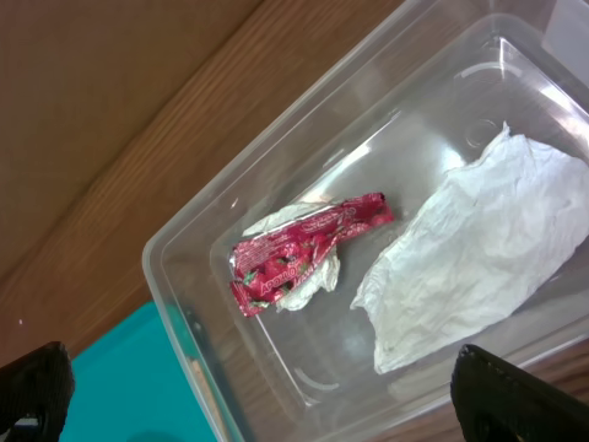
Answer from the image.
Suppose a robot drags the white napkin at <513, 210> a little to the left. Relative to the image, is that away from the centre or toward the centre?
[a] away from the centre
[b] toward the centre
Answer:
b
For a person standing where the camera is and facing the same way, which hand, right or left, is nearer to the white napkin at <513, 210>?
[a] left
[b] right
Answer:
b
